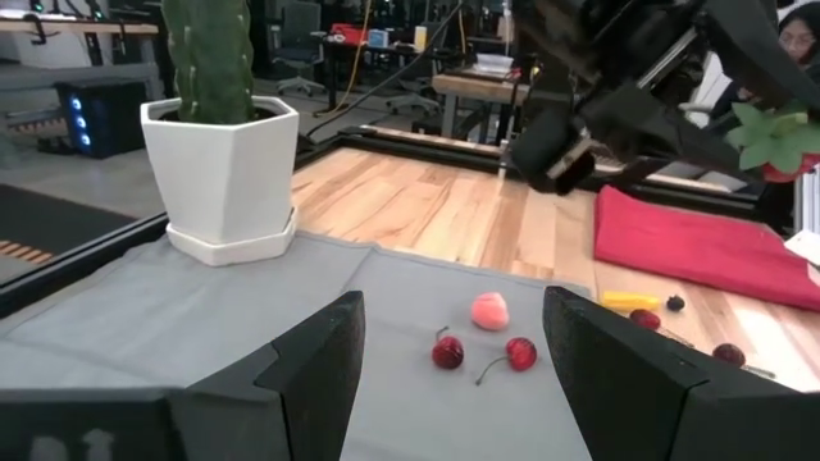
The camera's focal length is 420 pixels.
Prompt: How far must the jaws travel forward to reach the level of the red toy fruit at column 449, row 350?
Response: 16.1 centimetres

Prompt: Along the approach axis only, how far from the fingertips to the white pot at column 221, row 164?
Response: 25.4 centimetres

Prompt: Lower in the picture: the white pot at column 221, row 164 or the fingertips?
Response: The fingertips

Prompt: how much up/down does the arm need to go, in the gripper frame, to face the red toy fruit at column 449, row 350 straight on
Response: Down 12.8 centimetres

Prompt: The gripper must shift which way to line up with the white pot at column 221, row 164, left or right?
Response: Left

